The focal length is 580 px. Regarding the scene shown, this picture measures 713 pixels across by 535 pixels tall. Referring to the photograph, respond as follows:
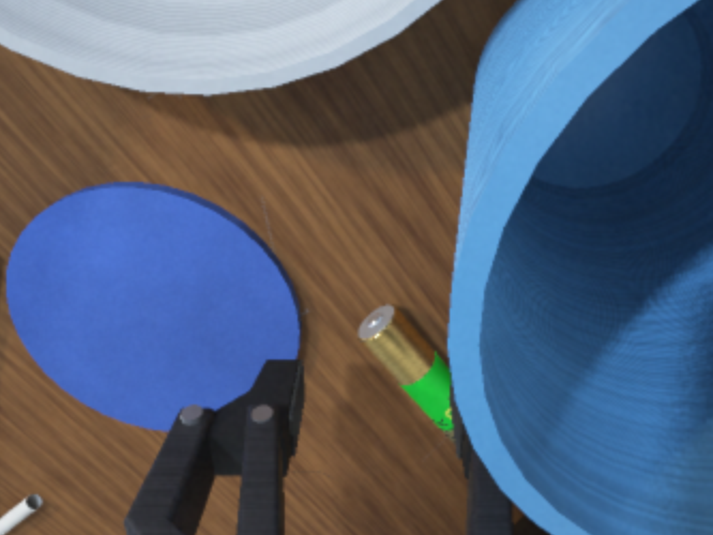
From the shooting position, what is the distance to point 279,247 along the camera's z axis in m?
0.168

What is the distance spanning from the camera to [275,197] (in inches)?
6.31

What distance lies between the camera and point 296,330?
0.581 ft

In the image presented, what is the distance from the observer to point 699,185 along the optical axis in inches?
4.94

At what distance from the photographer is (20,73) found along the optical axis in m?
0.149

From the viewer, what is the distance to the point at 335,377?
19.0 cm

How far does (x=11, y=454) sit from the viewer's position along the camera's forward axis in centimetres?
22.0
